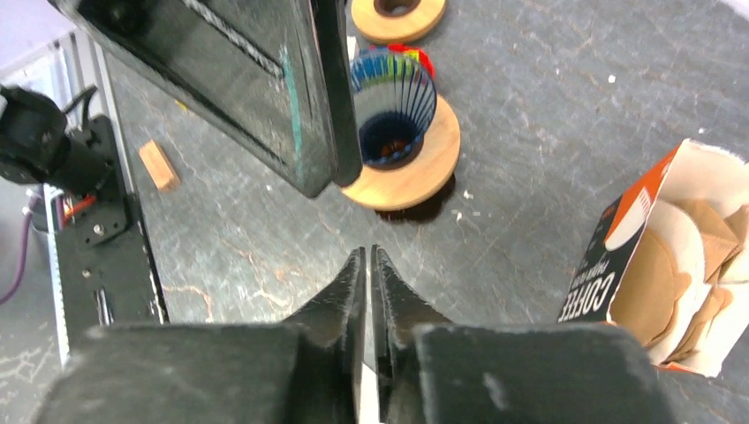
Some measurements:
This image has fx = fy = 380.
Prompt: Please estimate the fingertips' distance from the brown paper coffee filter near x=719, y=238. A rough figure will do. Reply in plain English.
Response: Measured from the fingertips, the brown paper coffee filter near x=719, y=238 is 24 cm away.

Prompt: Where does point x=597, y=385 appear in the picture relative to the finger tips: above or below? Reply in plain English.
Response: Point x=597, y=385 appears below the finger tips in the picture.

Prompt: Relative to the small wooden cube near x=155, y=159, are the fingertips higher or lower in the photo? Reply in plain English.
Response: The fingertips are lower in the photo.

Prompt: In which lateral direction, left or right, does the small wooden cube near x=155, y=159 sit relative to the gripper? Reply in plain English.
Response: Compared with the jaws, the small wooden cube near x=155, y=159 is off to the left.

